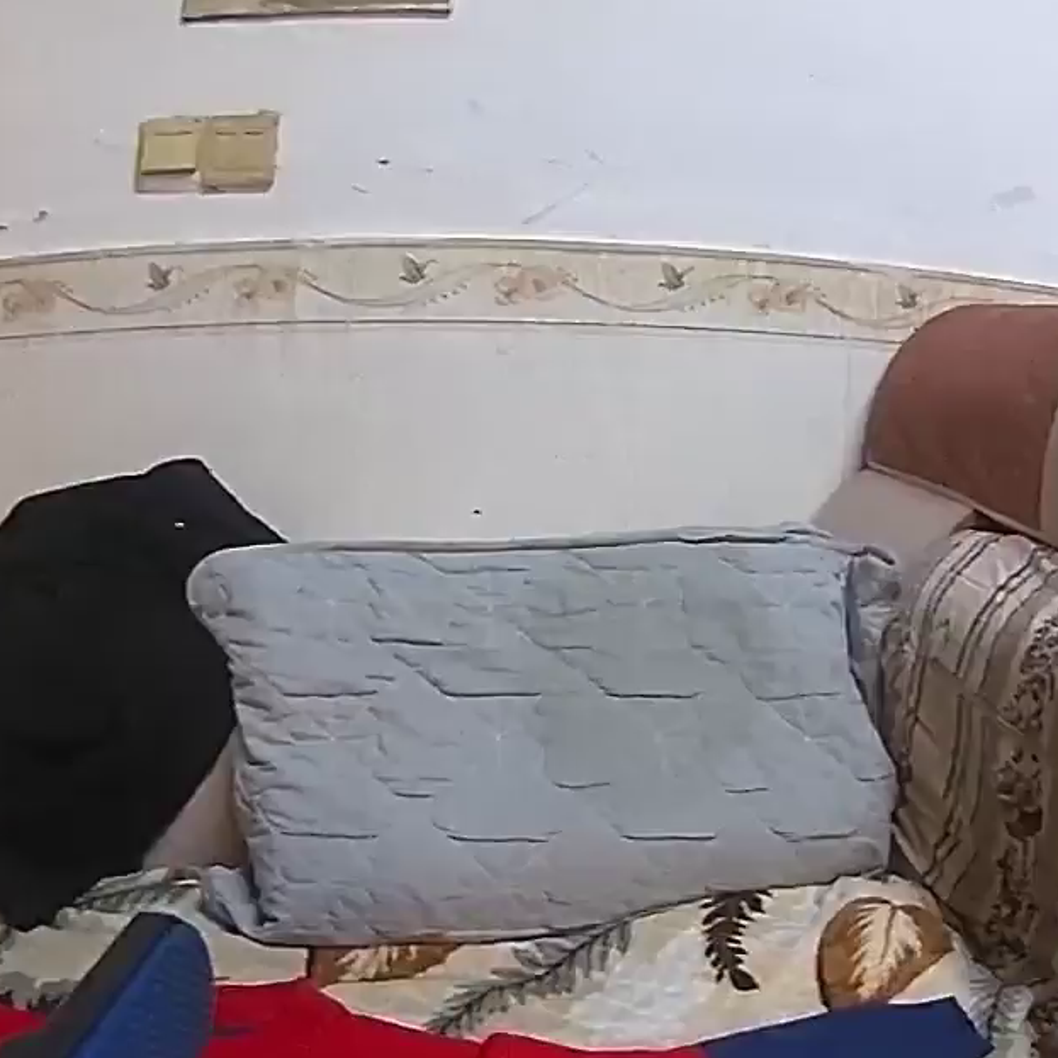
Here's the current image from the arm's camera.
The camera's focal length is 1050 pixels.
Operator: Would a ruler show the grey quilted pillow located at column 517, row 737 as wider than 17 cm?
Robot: yes
